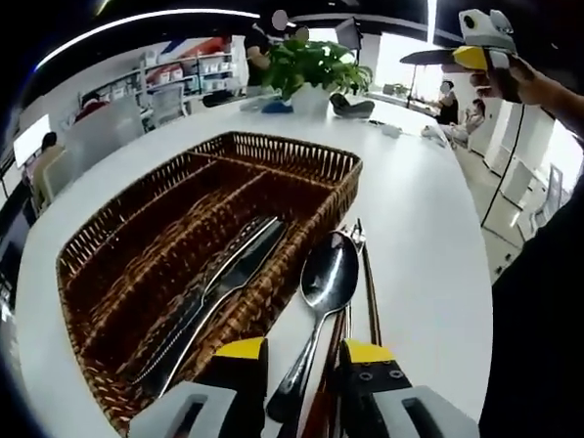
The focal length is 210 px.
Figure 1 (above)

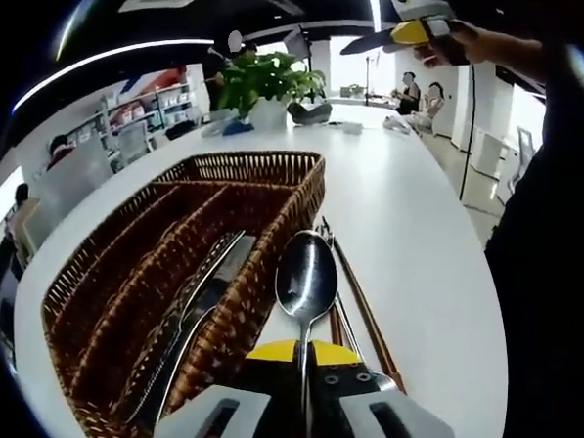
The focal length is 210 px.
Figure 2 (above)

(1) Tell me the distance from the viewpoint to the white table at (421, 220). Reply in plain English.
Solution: Close to 0.215 m.
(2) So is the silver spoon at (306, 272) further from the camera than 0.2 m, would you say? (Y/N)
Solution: N
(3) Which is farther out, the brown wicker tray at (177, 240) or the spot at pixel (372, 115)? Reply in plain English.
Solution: The spot at pixel (372, 115) is the farther one.
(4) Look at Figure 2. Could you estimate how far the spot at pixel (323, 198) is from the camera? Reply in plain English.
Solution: 0.270 m or so.
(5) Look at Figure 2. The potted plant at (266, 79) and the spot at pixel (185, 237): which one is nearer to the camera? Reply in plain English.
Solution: The spot at pixel (185, 237), it seems.
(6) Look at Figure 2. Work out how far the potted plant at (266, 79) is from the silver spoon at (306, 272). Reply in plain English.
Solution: approx 0.638 m
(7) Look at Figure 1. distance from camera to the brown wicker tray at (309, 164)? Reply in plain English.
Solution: Its depth is about 0.297 m.
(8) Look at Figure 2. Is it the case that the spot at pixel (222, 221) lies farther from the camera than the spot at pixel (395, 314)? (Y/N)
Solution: Y
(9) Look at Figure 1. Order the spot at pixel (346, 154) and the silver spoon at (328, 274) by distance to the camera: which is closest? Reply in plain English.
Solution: The silver spoon at (328, 274) is the nearer one.
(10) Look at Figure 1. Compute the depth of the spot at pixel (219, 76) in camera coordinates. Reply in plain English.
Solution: Approximately 3.960 m.
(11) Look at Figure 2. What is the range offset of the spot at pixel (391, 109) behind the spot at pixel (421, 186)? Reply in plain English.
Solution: 2.244 m, approximately.
